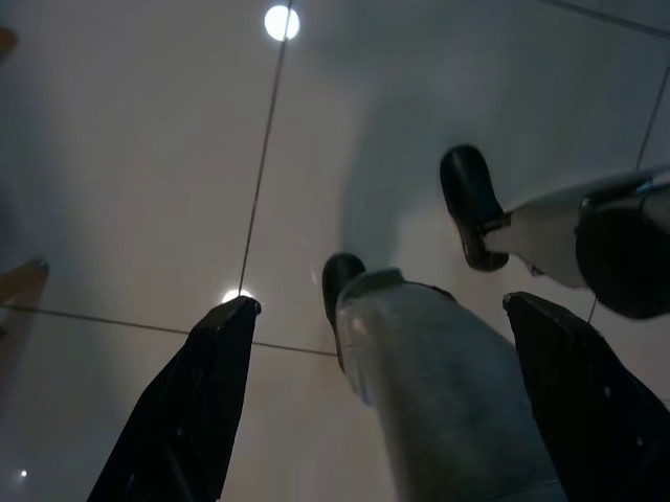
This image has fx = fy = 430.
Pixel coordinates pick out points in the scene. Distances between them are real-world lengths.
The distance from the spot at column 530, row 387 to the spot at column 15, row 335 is 72.1 cm.
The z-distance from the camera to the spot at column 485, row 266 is 60.2 cm.
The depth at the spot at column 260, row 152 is 59.2 cm.
